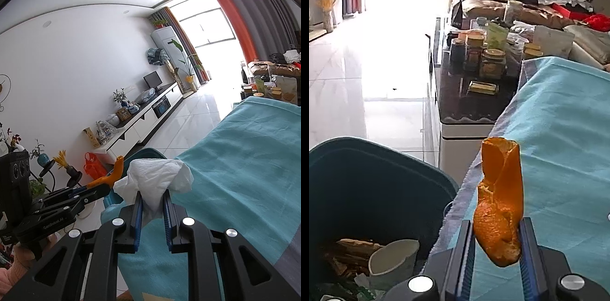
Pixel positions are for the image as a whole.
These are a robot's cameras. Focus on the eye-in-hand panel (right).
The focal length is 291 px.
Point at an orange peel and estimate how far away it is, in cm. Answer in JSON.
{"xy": [501, 199], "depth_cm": 12.1}
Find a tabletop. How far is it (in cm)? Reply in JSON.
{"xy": [586, 142], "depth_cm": 27.1}
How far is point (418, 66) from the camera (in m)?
2.106
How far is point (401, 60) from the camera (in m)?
2.163
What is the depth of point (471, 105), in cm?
93.1
